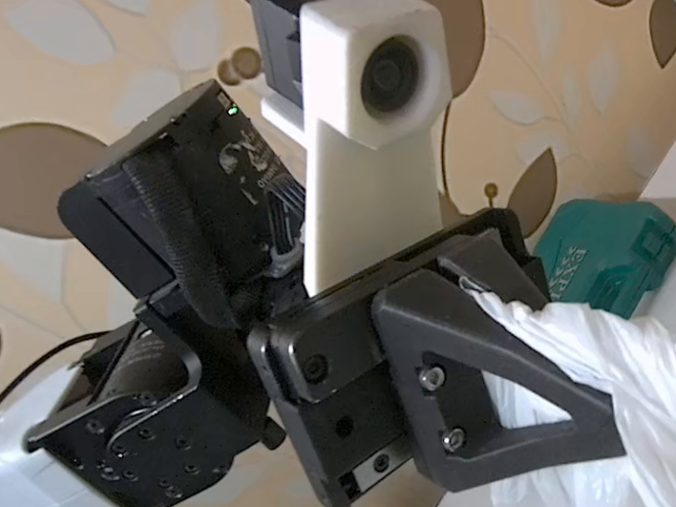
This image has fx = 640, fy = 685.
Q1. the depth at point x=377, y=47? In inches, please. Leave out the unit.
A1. 6.9

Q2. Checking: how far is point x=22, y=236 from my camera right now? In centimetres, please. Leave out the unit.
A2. 70.6

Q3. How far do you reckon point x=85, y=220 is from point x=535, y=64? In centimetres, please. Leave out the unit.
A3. 61.8

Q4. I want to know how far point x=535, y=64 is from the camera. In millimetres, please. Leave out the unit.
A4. 764

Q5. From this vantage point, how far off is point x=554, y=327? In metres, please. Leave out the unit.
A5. 0.151

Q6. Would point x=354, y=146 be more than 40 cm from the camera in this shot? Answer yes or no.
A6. no

